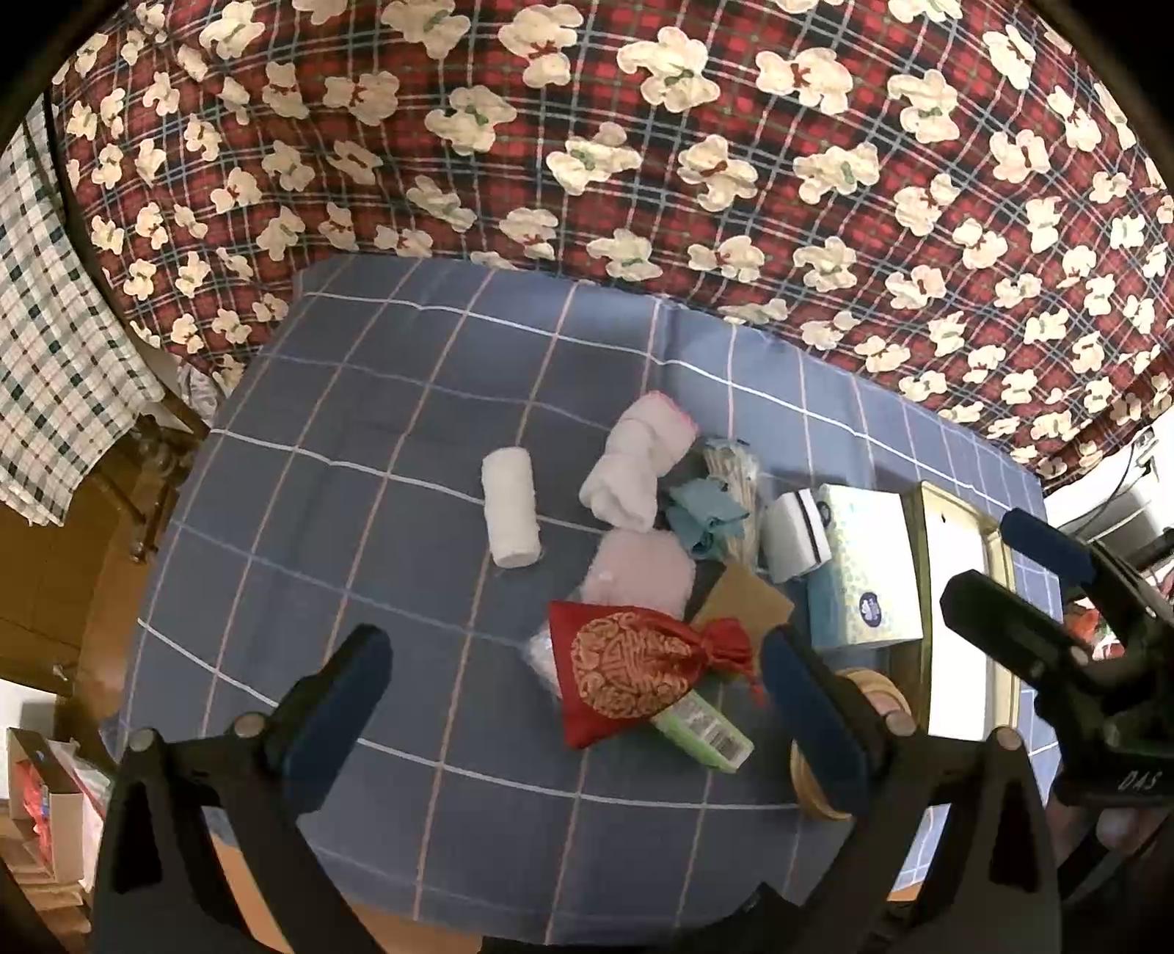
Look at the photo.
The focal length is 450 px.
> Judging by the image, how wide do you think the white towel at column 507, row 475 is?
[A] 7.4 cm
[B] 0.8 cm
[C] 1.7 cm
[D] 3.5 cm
D
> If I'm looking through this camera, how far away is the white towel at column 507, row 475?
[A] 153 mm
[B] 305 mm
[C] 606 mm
B
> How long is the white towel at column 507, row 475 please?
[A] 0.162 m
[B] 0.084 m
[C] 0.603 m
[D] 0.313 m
B
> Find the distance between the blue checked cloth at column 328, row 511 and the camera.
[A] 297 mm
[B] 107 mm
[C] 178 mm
A
